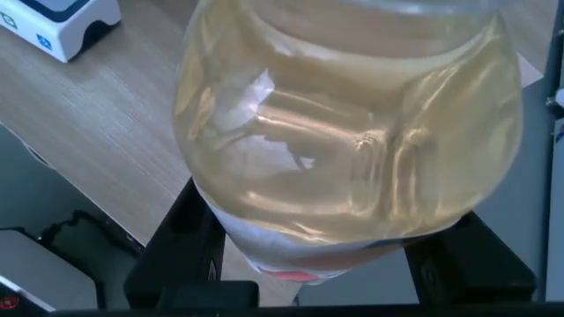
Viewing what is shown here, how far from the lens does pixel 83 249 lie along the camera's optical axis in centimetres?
85.6

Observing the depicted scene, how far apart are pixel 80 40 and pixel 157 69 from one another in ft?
0.307

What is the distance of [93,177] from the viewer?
32.8 centimetres

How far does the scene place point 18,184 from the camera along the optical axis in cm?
85.6

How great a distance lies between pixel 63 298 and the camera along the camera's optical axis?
80.6 centimetres

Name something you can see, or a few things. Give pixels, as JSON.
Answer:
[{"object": "bottle", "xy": [353, 132]}]

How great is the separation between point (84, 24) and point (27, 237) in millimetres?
788

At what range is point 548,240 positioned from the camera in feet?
5.044

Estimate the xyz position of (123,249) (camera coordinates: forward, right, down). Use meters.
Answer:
(0.896, -0.495, 0.291)

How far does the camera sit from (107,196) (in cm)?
32.6

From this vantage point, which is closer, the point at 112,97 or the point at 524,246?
the point at 112,97

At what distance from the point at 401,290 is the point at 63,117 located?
1271mm

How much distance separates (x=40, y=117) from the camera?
1.084 ft

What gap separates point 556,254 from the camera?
1.463 meters

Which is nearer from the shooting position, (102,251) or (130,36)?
(130,36)

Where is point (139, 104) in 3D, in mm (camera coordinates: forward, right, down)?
(379, -188, -71)

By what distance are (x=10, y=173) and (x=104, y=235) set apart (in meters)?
0.334

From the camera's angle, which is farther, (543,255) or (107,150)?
(543,255)
